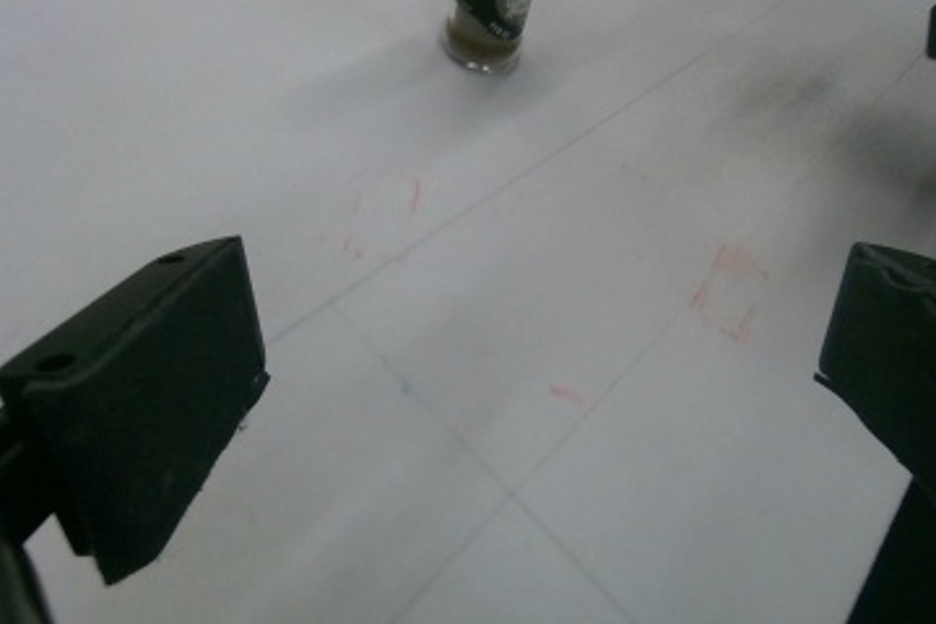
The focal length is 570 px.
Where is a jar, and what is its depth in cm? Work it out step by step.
Position in the image: (484, 32)
Edge pixels: (445, 36), (521, 36)
Size in the image = 521 - 445 = 76 px
True size ~ 3.6 cm
Distance = focal length * true size / size in the image = 570 * 3.6 / 76 = 27.0 cm
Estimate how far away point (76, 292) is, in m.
0.183
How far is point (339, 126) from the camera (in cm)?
24.3
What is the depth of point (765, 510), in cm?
20.2
